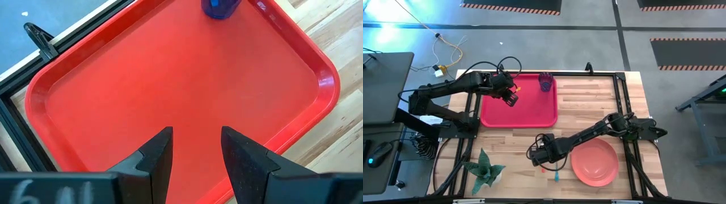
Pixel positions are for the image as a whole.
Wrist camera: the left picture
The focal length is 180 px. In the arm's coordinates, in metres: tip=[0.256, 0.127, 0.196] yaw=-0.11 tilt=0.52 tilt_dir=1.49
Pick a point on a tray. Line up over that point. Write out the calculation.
Tray: pixel (51, 97)
Spot straight below the gripper: (191, 135)
Error right in the image ≈ -0.249 m
Error up in the image ≈ 0.065 m
Image right, in the arm's axes = (cos(yaw), sin(yaw)) = (cos(-0.11), sin(-0.11)) = (0.994, -0.110)
Image up, in the arm's axes = (-sin(yaw), cos(yaw)) = (0.110, 0.994)
Move = error right × image right + error up × image up = -0.249 × (0.994, -0.110) + 0.065 × (0.110, 0.994) = (-0.240, 0.092) m
New position = tip + move = (0.256, 0.127) + (-0.240, 0.092) = (0.016, 0.219) m
Length of the move = √((-0.240)² + 0.092²) = 0.257 m
Lined up to begin with (within 0.02 m)? 0.257 ≥ 0.02, so no
